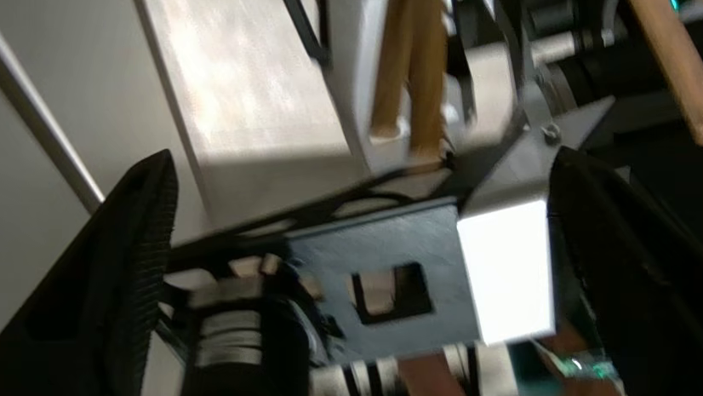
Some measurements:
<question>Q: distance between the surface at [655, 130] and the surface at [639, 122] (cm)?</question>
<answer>1.1 cm.</answer>
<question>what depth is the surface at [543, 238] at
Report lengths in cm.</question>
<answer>33.2 cm.</answer>
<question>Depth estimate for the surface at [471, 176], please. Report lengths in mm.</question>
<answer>333 mm.</answer>
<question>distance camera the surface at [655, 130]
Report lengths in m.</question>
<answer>0.310 m.</answer>
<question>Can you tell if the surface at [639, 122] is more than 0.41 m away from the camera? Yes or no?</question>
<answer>No.</answer>
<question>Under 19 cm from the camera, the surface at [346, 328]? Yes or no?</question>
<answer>No.</answer>
